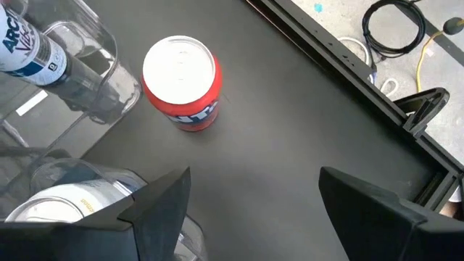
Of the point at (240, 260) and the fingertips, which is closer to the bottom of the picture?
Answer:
the point at (240, 260)
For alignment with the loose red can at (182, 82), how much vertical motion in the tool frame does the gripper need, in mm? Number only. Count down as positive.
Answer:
-29
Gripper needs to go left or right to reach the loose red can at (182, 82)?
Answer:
left
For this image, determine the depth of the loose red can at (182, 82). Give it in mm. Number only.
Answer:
179
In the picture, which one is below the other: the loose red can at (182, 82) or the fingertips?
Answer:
the fingertips
